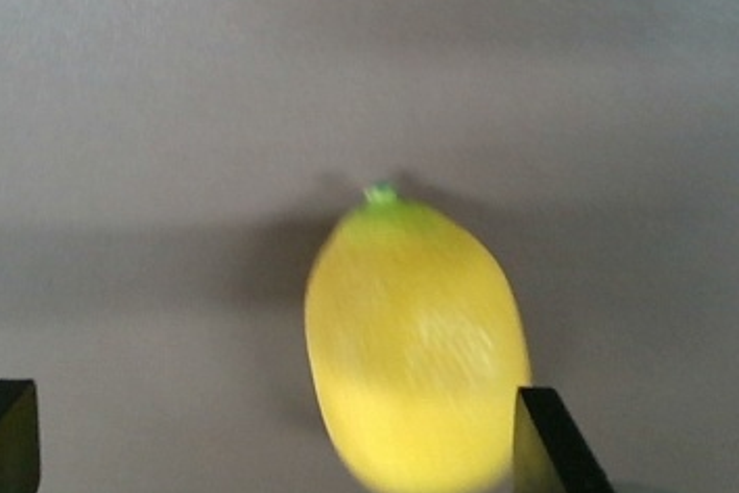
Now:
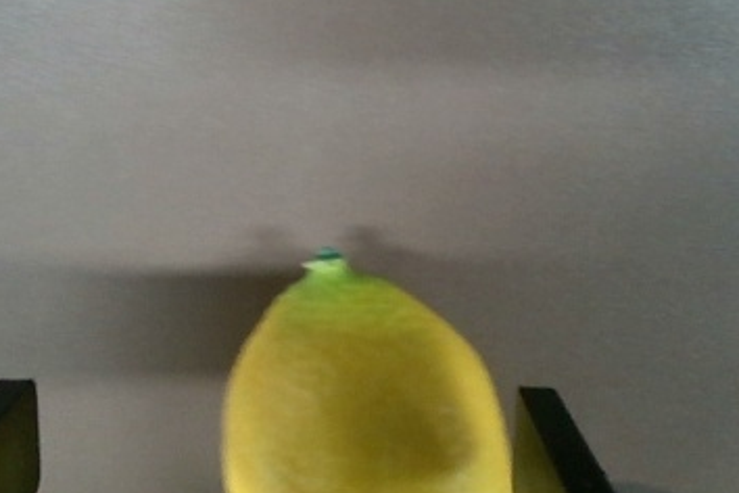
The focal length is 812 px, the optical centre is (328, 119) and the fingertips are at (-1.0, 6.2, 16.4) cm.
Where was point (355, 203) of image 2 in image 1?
[400, 152]
